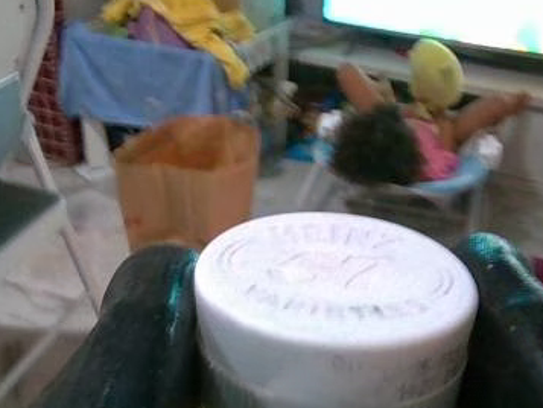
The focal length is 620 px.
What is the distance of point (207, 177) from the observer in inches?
46.71

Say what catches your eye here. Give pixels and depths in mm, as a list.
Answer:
- bottle (333,302): 71 mm

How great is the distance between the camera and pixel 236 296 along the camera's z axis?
72 millimetres

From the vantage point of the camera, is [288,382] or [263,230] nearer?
[288,382]

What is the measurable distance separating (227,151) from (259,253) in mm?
1307

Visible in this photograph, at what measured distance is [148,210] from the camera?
1.273m

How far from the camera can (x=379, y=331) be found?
6.6 centimetres

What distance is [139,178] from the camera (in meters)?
1.226

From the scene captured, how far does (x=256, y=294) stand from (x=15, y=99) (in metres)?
0.922

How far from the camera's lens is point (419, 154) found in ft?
4.036

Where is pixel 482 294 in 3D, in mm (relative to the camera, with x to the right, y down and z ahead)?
(27, 11, 78)

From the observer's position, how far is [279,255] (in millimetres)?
83

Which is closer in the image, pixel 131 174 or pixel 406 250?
pixel 406 250

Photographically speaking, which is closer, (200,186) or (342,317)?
(342,317)

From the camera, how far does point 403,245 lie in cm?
8.9

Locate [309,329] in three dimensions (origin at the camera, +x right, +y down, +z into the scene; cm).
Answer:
(0.4, 1.3, 6.6)
